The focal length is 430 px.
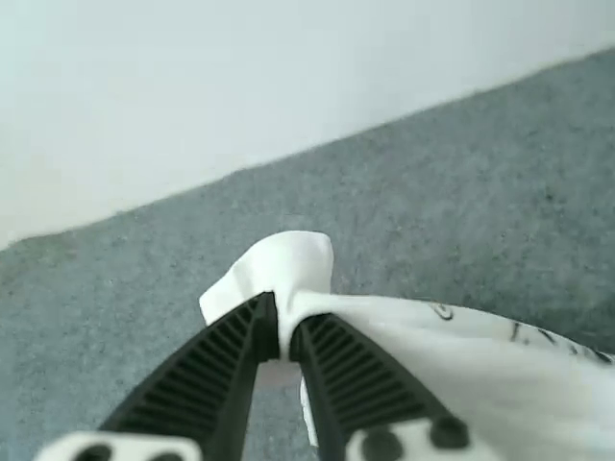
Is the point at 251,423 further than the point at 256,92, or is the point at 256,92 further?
the point at 256,92

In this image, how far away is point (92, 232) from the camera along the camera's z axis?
0.592m

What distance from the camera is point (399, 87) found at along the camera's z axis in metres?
0.531

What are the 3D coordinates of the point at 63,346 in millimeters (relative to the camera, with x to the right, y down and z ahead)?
(-269, 127, 485)

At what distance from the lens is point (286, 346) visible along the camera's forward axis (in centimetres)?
12.4

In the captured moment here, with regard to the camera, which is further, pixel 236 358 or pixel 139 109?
pixel 139 109

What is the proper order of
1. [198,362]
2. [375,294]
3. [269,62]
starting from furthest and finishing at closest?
[269,62] → [375,294] → [198,362]

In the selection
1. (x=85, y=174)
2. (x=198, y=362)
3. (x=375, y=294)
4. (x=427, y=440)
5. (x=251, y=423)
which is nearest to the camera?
(x=427, y=440)

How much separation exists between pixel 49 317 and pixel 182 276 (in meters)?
0.170

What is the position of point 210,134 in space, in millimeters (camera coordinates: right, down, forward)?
(-118, -120, 537)

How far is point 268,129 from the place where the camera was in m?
0.545

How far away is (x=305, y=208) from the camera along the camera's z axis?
51.3 centimetres

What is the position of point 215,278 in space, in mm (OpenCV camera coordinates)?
(-101, 52, 485)

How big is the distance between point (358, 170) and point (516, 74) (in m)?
0.234

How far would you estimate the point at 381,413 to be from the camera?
0.274 feet

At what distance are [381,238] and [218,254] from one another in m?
0.189

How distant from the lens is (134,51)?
44.3cm

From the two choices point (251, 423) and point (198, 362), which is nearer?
point (198, 362)

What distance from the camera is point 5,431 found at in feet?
1.434

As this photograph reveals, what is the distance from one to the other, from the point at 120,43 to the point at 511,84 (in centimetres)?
45.5

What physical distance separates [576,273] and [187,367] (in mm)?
388

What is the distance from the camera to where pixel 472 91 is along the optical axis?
21.77 inches

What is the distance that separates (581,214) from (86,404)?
0.516 metres
